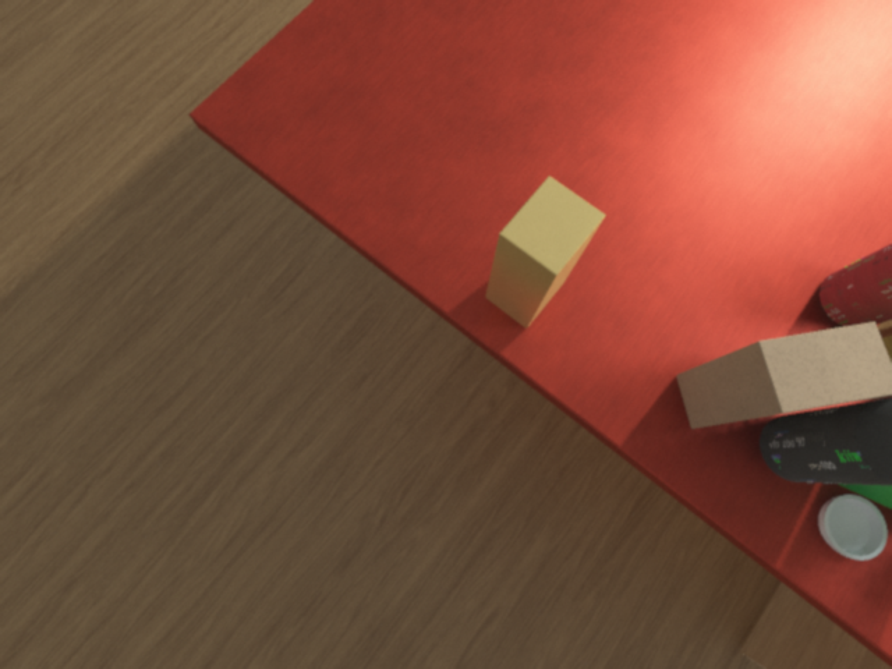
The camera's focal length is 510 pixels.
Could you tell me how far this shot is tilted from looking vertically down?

15°

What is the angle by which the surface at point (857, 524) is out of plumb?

90°

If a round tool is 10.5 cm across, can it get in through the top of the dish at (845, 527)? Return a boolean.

False

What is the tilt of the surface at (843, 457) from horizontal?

90°

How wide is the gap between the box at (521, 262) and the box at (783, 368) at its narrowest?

14.8 cm

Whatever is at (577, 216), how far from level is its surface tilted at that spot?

0°

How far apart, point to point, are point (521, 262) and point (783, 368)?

21.0 cm

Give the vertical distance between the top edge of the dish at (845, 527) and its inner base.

1.1 cm

